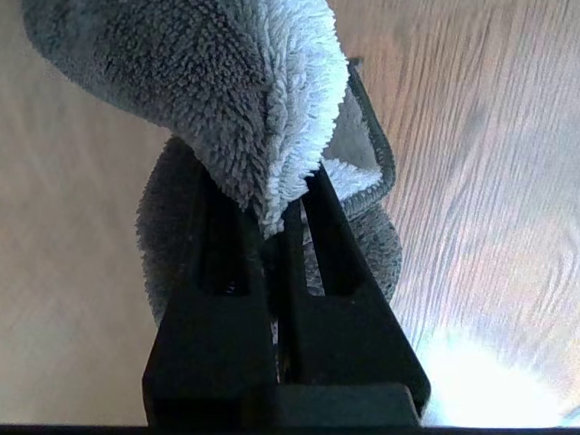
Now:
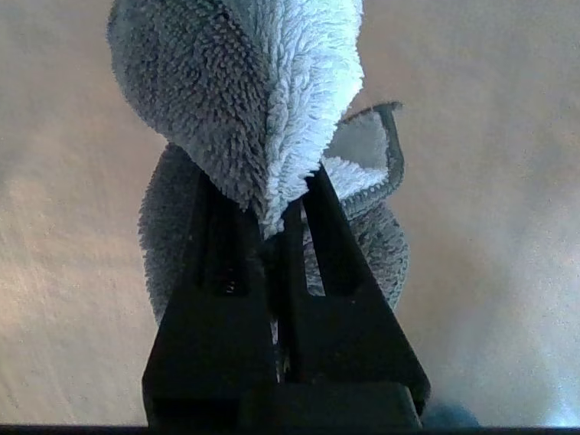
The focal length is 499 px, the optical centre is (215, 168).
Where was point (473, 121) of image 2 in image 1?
hidden
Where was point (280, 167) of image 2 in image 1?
moved
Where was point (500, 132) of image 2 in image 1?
hidden
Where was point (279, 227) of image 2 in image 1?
on the gripper
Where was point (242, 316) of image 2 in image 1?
on the gripper
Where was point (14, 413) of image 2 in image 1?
out of view
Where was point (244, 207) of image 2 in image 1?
on the gripper
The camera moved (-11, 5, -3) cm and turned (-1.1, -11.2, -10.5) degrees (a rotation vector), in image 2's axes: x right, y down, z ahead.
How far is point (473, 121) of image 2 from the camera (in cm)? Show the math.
In image 1: hidden, so can't triangulate
Depth ~ 33.0 cm
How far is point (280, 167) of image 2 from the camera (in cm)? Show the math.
In image 1: it moved, so can't triangulate
Depth ~ 10.0 cm
